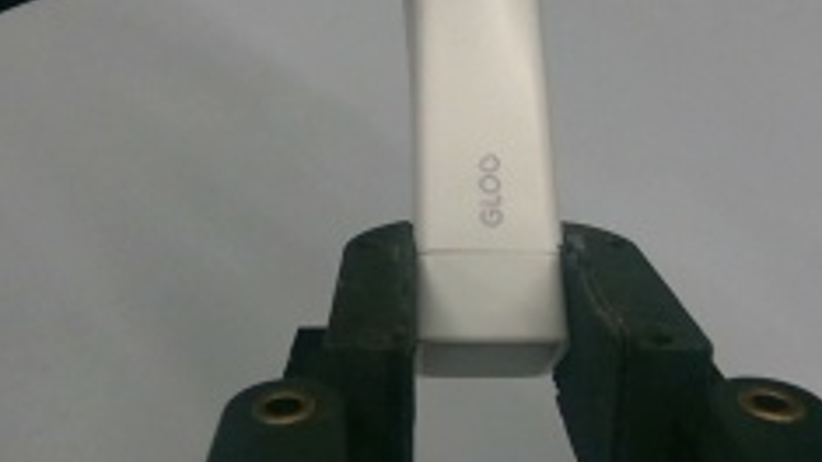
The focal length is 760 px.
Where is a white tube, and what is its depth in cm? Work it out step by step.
Pixel: (480, 103)
Edge pixels: (415, 104), (544, 97)
Span in pixels = sqrt((544 - 415)**2 + (104 - 97)**2) = 129 px
True span ~ 1.6 cm
Depth = focal length * true span / span in pixels = 760 * 1.6 / 129 = 9.4 cm
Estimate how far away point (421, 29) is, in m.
0.097
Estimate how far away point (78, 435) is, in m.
0.195
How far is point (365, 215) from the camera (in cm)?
24.8
